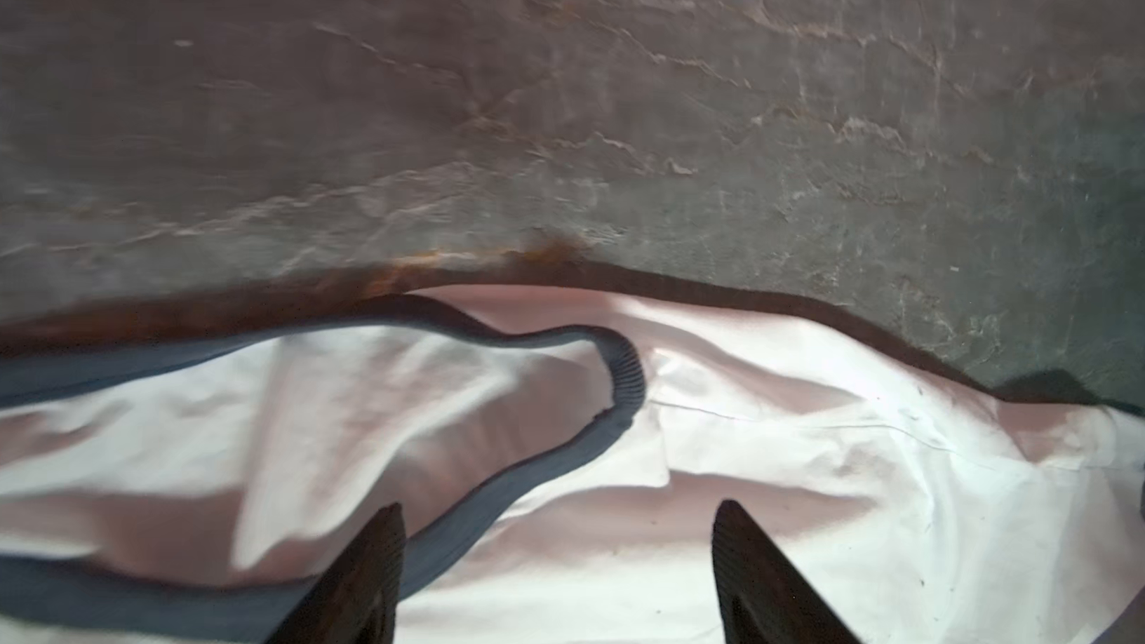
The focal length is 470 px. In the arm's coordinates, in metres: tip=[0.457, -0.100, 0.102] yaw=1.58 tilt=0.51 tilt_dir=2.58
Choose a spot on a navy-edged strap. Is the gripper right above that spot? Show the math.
Navy-edged strap: at (69, 594)
Spot straight below the gripper: (485, 392)
Offset right in the image ≈ -0.126 m
Offset up in the image ≈ -0.045 m
Image right, in the arm's axes = (cos(yaw), sin(yaw)) = (cos(1.58), sin(1.58)) = (-0.009, 1.000)
Image up, in the arm's axes = (-sin(yaw), cos(yaw)) = (-1.000, -0.009)
Move = offset right · image right + offset up · image up = -0.126 · (-0.009, 1.000) + (-0.045) · (-1.000, -0.009) = (0.046, -0.126) m
Goal = tip + move = (0.457, -0.100) + (0.046, -0.126) = (0.503, -0.226) m
Length of the move = √(0.046² + (-0.126)²) = 0.134 m
Lined up (within 0.02 m)? 0.134 ≥ 0.02, so no
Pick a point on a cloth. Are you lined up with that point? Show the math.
Cloth: at (949, 506)
Spot straight below the gripper: (485, 392)
Offset right in the image ≈ 0.253 m
Offset up in the image ≈ -0.084 m
Image right, in the arm's axes = (cos(yaw), sin(yaw)) = (cos(1.58), sin(1.58)) = (-0.009, 1.000)
Image up, in the arm's axes = (-sin(yaw), cos(yaw)) = (-1.000, -0.009)
Move = offset right · image right + offset up · image up = 0.253 · (-0.009, 1.000) + (-0.084) · (-1.000, -0.009) = (0.082, 0.254) m
Goal = tip + move = (0.457, -0.100) + (0.082, 0.254) = (0.539, 0.154) m
Length of the move = √(0.082² + 0.254²) = 0.267 m
Lined up (within 0.02 m)? 0.267 ≥ 0.02, so no
